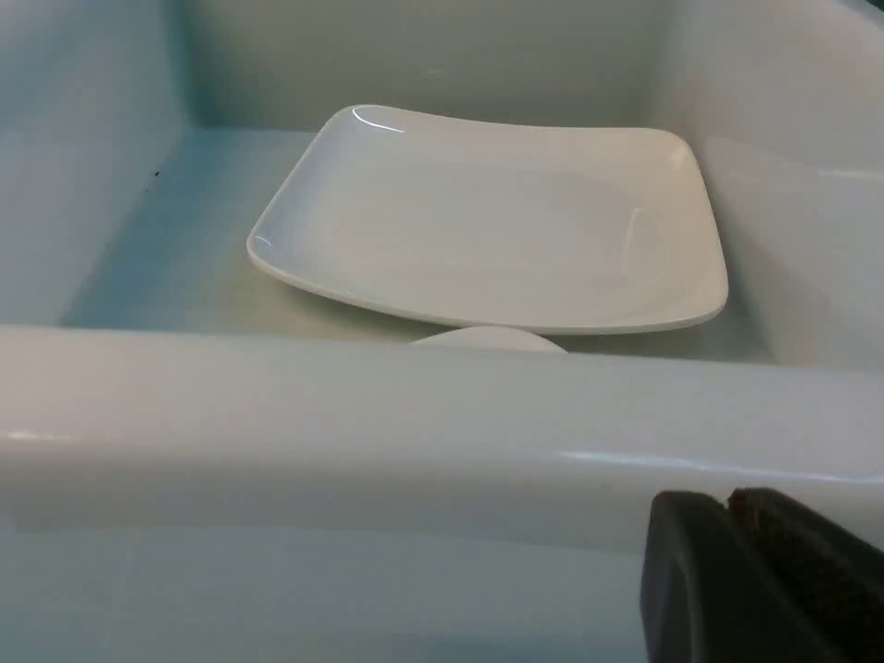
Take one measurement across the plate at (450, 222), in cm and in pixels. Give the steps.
Physical size ≈ 23.1 cm
Edge pixels: (268, 204), (718, 241)
Size in pixels = √((718 - 268)² + (241 - 204)²) = 452 px
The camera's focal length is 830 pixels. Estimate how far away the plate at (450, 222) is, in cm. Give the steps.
Depth = focal length · physical size / size in pixels = 830 · 23.1 / 452 = 42.4 cm
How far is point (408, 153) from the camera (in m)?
0.522
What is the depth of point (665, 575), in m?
0.107
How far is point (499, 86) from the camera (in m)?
0.586
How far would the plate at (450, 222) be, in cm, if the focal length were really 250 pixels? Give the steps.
Depth = focal length · physical size / size in pixels = 250 · 23.1 / 452 = 12.8 cm
